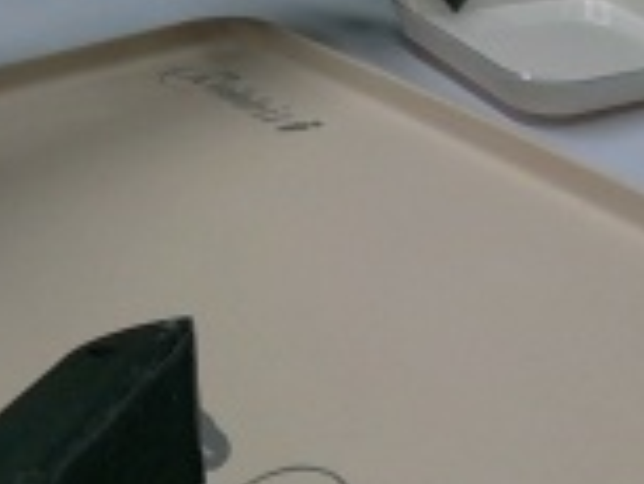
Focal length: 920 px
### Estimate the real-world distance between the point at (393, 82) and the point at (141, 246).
5.8 in

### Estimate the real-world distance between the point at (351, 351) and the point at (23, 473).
8.1 in

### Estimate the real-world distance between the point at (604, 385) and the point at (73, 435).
8.0 in

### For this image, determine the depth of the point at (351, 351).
10.8 in

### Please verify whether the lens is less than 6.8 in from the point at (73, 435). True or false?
true

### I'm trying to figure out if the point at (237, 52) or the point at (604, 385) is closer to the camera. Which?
the point at (604, 385)

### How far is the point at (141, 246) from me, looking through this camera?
13.1 in

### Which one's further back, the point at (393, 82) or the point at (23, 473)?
the point at (393, 82)

